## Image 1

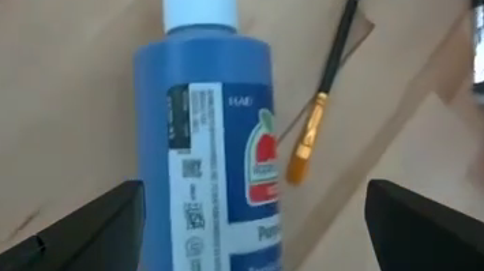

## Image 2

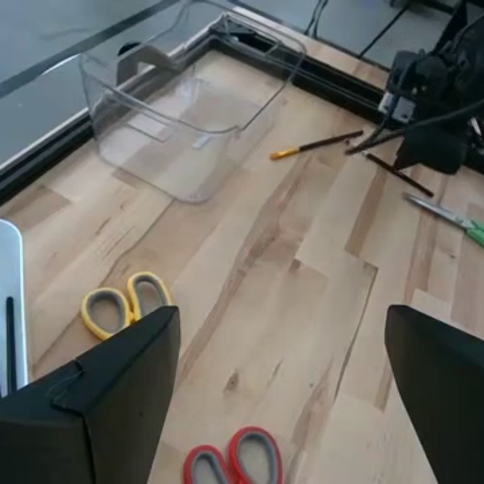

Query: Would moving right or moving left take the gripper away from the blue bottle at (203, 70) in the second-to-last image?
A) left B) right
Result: B) right
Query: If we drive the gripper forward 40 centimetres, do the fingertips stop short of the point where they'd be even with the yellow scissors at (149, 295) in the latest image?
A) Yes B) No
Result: B) No
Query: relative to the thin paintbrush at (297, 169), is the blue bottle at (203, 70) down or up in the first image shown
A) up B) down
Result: A) up
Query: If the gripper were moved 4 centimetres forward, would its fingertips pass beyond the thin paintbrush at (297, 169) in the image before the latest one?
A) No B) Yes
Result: A) No
